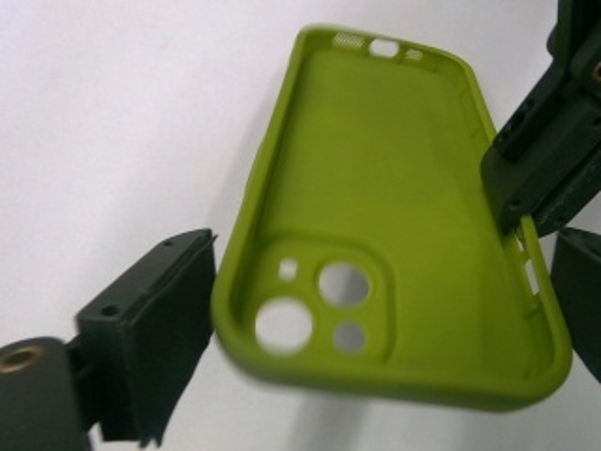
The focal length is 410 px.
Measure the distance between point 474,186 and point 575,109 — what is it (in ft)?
0.102

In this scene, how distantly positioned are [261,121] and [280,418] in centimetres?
14.1

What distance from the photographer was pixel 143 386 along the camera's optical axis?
66mm

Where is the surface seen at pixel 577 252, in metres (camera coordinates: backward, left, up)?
(-0.072, -0.053, -0.005)

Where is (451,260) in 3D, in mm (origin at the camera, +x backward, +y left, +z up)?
(-93, -36, -8)

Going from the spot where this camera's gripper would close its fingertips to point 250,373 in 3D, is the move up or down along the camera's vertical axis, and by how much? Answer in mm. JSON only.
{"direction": "down", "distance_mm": 18}

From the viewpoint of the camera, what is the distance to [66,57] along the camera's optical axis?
265 mm

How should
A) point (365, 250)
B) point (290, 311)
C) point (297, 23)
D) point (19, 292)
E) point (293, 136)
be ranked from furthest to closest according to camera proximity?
point (297, 23) → point (19, 292) → point (290, 311) → point (293, 136) → point (365, 250)

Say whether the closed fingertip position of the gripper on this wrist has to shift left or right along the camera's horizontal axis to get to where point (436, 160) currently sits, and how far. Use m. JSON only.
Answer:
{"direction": "right", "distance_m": 0.020}

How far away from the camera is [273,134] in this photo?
0.110 metres

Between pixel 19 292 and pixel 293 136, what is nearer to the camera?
pixel 293 136

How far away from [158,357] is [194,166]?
157 mm

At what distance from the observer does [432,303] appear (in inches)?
3.40

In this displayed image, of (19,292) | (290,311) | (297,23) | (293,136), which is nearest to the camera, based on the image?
(293,136)

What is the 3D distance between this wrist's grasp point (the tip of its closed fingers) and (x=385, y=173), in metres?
0.022

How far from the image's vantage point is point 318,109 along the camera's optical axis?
0.442 feet

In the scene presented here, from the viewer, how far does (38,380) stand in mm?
59

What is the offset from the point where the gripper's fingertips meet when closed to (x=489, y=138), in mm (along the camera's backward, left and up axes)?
(-11, -39, 35)

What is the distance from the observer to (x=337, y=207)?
0.337 feet

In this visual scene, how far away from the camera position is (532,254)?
0.281 feet

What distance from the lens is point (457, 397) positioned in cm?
7.2

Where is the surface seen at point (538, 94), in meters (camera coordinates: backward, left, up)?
(-0.095, -0.059, 0.032)

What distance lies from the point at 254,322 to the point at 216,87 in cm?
17.7

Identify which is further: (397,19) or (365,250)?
(397,19)

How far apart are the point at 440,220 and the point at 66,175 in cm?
20.7

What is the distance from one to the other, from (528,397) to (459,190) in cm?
5.6

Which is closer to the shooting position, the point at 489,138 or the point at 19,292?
the point at 489,138
